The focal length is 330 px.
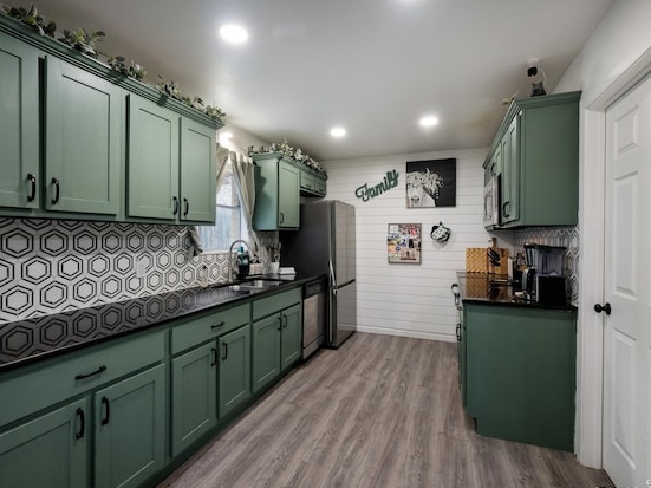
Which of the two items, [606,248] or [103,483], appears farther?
[606,248]

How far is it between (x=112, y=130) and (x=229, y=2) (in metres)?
0.96

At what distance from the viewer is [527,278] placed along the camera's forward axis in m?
2.38

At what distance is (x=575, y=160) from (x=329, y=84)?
1801mm

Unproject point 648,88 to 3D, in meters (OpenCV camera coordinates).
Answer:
(1.54, -0.75, 1.59)

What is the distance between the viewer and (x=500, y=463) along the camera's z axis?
206cm

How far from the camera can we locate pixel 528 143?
2.22 meters

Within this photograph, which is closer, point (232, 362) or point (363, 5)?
point (363, 5)

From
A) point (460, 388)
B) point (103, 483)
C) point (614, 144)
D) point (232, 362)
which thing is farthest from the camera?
point (460, 388)

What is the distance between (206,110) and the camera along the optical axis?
258 cm

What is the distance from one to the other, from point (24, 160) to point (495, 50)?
2.72 m

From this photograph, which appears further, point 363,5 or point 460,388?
point 460,388

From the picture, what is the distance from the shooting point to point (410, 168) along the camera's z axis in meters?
4.68

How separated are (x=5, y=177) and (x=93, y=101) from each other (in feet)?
2.05

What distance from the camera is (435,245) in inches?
180

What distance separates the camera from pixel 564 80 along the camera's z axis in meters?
2.48

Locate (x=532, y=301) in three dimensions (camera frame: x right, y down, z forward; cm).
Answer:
(140, 39, 225)

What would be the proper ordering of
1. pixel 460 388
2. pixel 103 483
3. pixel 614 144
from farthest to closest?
pixel 460 388 > pixel 614 144 > pixel 103 483

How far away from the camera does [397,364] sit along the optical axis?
3.68m

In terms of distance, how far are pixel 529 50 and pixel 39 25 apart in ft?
9.03

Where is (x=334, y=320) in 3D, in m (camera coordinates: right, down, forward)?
(0.11, 0.97, 4.11)

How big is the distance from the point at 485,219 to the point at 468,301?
2049mm

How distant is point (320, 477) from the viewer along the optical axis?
1.91 m
